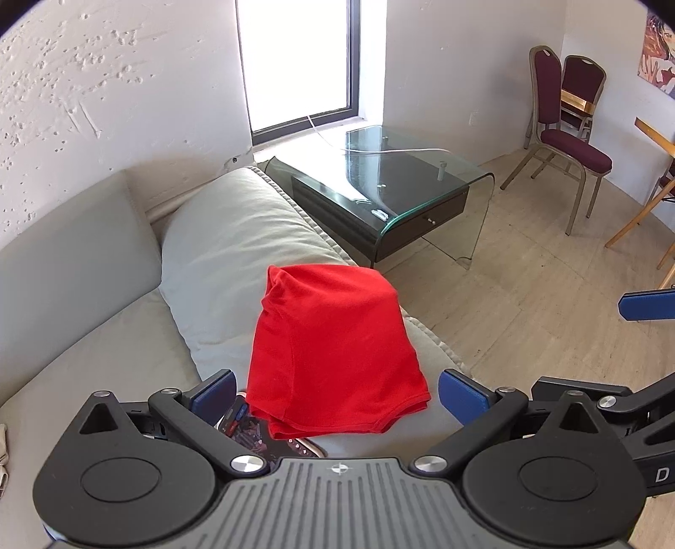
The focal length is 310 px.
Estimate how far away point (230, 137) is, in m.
0.699
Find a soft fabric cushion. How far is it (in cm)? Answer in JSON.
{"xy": [134, 355], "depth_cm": 48.3}
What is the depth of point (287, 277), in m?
0.440
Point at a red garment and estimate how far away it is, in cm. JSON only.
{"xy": [333, 361], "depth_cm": 37.1}
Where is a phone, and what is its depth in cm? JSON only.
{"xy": [237, 424], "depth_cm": 39.0}
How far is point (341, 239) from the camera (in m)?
0.737
